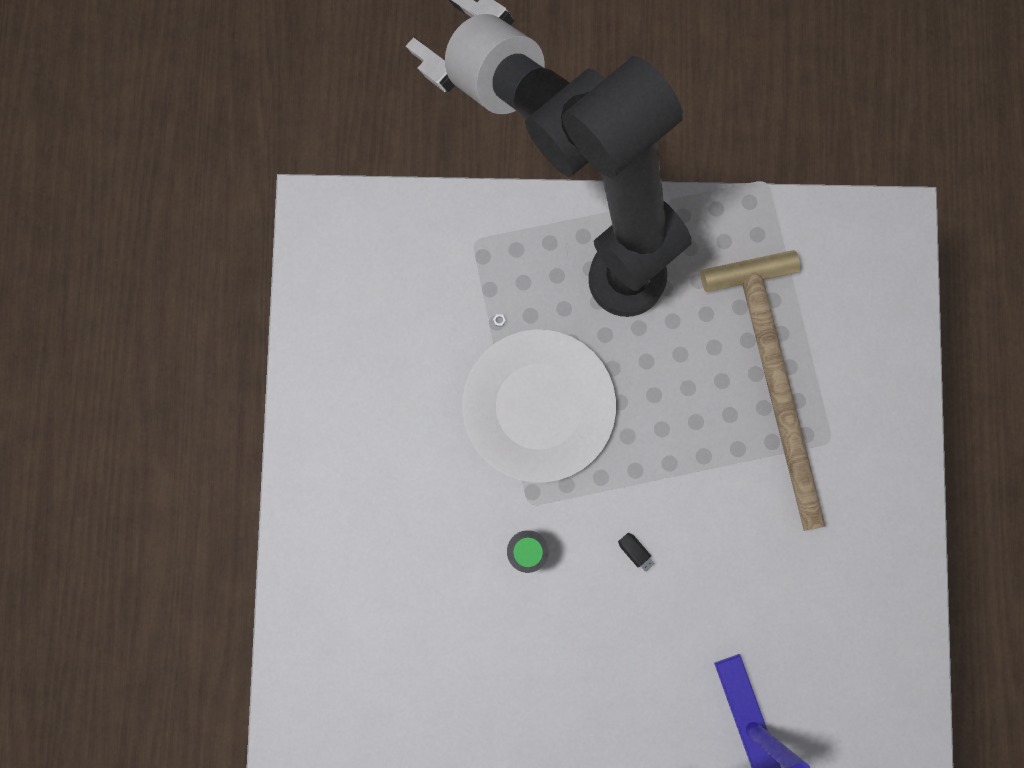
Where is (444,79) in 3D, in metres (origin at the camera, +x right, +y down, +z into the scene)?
(-0.069, -0.311, 1.127)

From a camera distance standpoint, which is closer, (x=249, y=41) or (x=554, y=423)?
(x=554, y=423)

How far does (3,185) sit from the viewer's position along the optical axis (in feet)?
6.957

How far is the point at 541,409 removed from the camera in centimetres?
126.8

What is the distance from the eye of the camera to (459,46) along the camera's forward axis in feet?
3.571

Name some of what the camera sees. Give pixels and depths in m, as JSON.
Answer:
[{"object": "plate", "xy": [539, 406], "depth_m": 1.268}, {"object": "bottle", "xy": [527, 551], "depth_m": 1.142}]

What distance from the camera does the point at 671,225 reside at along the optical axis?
1.090 metres

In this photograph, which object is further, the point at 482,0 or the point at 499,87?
the point at 482,0

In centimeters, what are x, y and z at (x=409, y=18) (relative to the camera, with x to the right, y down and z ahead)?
(-20.1, -71.6, 216.0)

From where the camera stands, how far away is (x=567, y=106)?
0.977m

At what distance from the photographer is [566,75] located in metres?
2.143

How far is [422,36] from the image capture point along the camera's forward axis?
215.5cm

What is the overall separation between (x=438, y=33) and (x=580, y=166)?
4.141ft

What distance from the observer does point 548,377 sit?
127.3 cm

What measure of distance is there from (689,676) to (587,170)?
3.783 feet

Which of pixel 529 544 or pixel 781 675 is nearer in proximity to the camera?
pixel 529 544

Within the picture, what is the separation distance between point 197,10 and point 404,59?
0.420 meters

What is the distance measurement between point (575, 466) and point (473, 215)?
0.320m
